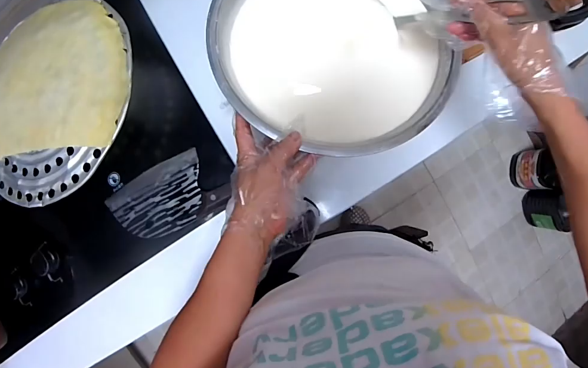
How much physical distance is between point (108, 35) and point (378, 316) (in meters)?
0.434

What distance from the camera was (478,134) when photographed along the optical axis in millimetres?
1302

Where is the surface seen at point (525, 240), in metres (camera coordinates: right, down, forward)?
(1.013, 0.231, 1.361)

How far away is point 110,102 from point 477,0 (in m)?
0.401

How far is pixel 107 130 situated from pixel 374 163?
348 mm

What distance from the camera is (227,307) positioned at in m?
0.301

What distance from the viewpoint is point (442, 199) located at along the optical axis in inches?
49.91

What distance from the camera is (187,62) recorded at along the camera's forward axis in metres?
0.500

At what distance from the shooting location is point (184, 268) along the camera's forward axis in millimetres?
478

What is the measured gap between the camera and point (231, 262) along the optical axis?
318 millimetres

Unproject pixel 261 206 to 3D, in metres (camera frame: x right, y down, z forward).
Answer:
(-0.030, 0.020, 0.336)

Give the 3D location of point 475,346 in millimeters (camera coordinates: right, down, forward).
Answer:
(100, 88, 170)

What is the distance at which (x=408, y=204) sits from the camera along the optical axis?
1.276 m

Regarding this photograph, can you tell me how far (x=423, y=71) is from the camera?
42.7 centimetres

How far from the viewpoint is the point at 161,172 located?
1.594ft
